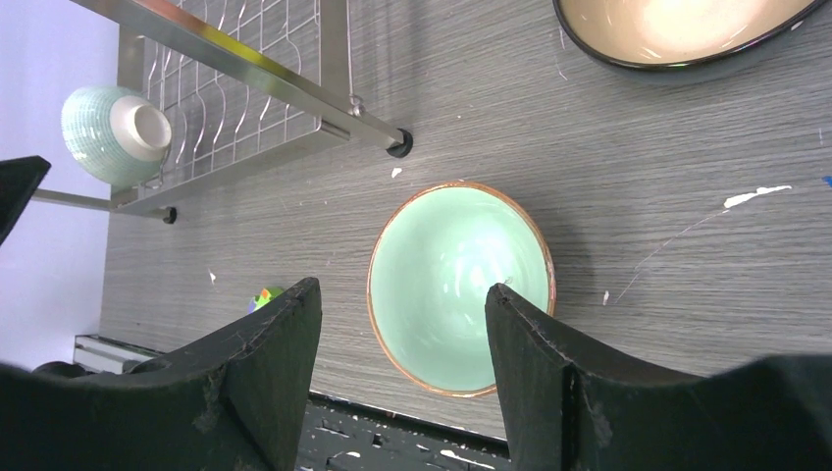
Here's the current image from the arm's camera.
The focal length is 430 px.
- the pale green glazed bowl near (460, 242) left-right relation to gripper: right
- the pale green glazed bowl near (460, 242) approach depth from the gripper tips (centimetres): 9.6
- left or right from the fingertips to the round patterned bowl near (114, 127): left
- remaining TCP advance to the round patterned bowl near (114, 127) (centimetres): 28.7
